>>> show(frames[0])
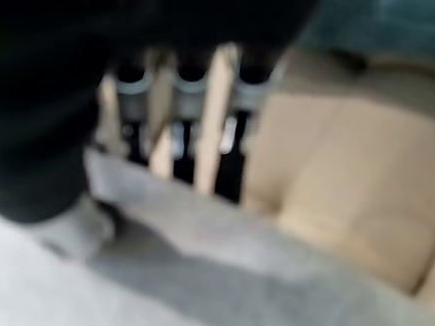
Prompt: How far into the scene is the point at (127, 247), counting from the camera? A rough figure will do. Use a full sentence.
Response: The point at (127, 247) has a depth from the camera of 11 cm.

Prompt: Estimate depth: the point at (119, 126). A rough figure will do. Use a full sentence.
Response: The z-distance from the camera to the point at (119, 126) is 13 cm.

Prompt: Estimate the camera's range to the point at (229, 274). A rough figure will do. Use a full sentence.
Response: The photo places the point at (229, 274) at a depth of 12 cm.

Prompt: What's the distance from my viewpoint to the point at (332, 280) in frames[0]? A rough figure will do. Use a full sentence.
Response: The distance from the camera to the point at (332, 280) in frames[0] is 13 cm.

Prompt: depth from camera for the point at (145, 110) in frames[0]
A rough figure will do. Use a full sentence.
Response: In camera coordinates, the point at (145, 110) in frames[0] has a depth of 12 cm.

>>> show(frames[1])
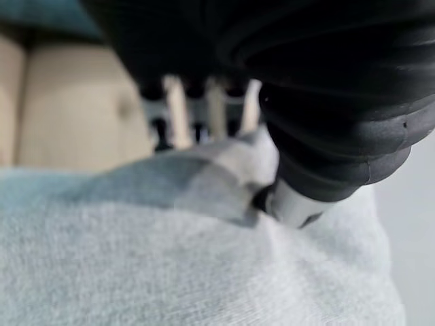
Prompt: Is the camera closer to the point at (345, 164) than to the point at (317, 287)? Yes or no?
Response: Yes

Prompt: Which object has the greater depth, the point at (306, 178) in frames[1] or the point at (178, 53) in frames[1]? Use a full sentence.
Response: Of the point at (306, 178) in frames[1] and the point at (178, 53) in frames[1], the more remote from the camera is the point at (178, 53) in frames[1].

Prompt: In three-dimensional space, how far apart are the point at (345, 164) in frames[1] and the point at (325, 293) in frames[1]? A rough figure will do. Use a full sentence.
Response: The distance of the point at (345, 164) in frames[1] from the point at (325, 293) in frames[1] is about 6 cm.

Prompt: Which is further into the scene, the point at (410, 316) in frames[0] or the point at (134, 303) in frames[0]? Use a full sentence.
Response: From the camera's viewpoint, the farther of the point at (410, 316) in frames[0] and the point at (134, 303) in frames[0] is the point at (410, 316) in frames[0].

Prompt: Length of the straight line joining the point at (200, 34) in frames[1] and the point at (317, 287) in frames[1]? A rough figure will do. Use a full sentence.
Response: distance from the point at (200, 34) in frames[1] to the point at (317, 287) in frames[1] is roughly 11 cm

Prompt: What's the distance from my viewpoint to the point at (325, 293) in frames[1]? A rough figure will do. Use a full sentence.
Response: The camera is separated from the point at (325, 293) in frames[1] by 9 cm.

